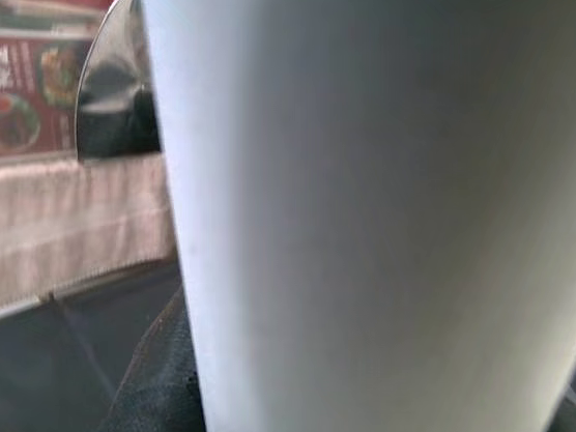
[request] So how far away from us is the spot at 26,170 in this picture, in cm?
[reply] 59 cm
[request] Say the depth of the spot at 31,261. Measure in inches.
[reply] 26 in
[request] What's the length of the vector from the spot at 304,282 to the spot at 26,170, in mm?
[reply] 668 mm
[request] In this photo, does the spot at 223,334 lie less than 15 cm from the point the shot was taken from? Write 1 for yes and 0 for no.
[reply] 1
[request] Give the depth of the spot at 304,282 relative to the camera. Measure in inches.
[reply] 2 in
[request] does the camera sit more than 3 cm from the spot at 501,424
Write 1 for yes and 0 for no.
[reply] 1
